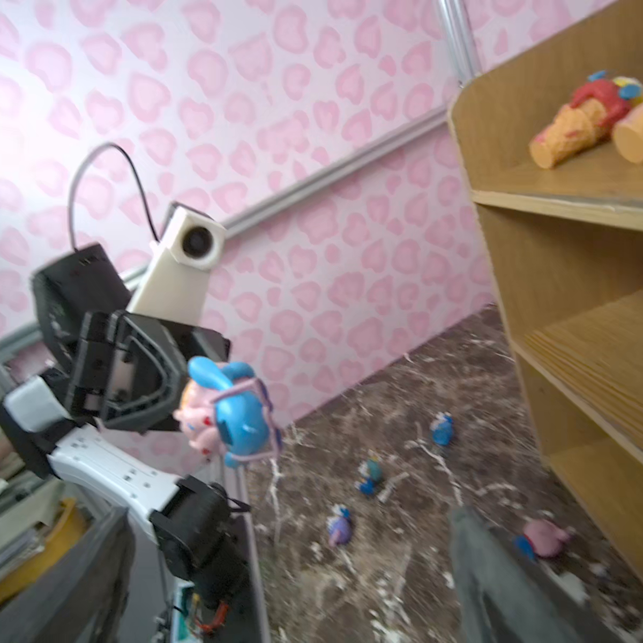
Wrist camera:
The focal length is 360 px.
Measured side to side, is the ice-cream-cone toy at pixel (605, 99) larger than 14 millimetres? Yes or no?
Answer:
Yes
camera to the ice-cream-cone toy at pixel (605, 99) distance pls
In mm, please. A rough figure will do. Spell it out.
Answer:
Two hundred thirty-eight millimetres
